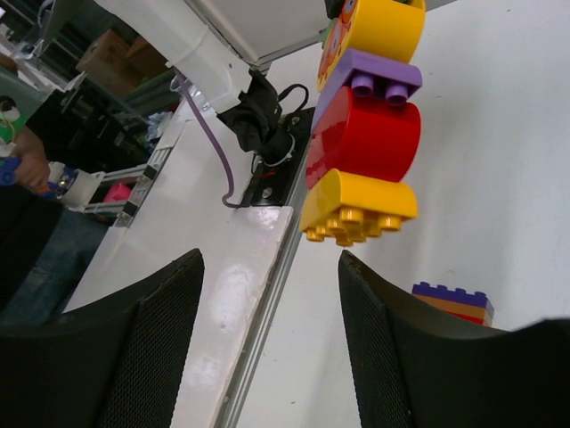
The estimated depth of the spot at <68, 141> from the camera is 203.1 cm.
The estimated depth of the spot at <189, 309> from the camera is 12.9 cm.
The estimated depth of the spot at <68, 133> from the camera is 201.6 cm.
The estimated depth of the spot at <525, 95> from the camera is 39.1 cm.
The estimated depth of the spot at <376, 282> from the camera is 10.8 cm.
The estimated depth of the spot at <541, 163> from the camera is 34.4 cm.
